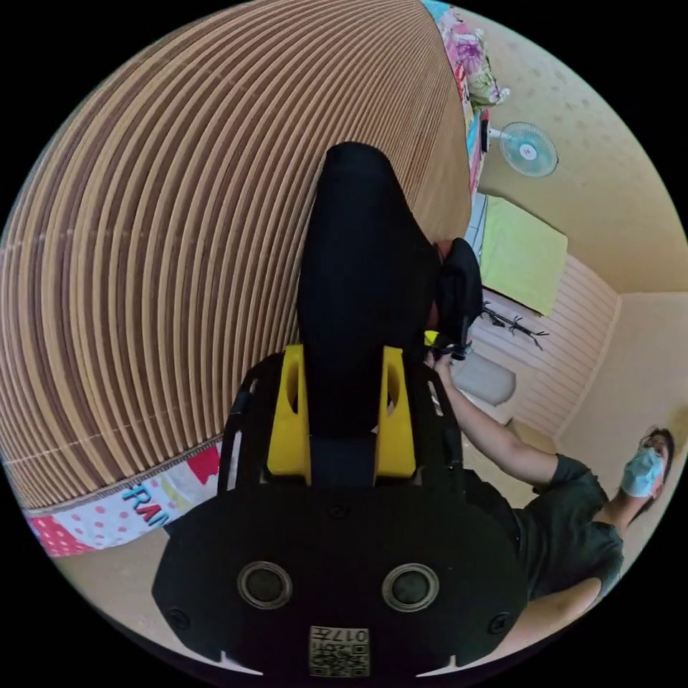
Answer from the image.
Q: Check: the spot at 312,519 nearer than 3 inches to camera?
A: yes
